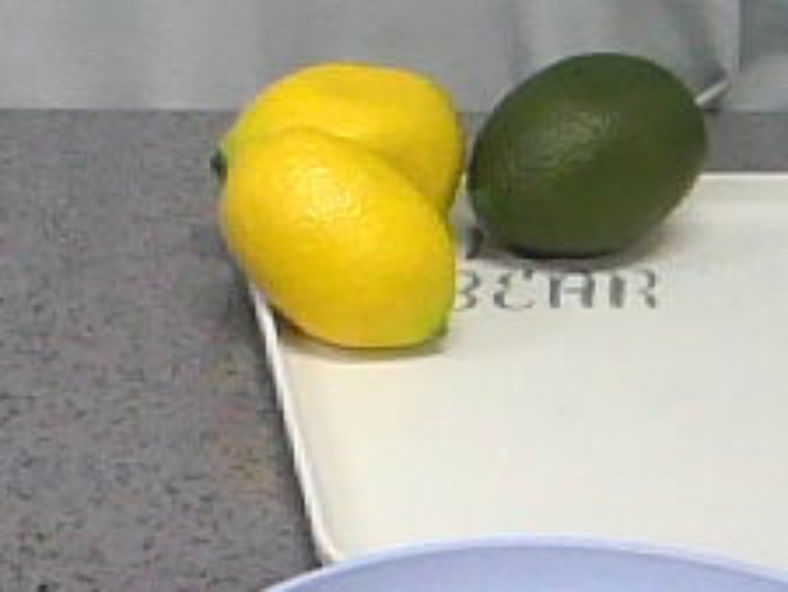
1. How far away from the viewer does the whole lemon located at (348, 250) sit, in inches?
approximately 20 inches
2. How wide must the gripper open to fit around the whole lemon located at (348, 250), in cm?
approximately 5 centimetres
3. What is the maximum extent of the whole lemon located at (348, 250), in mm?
approximately 84 millimetres
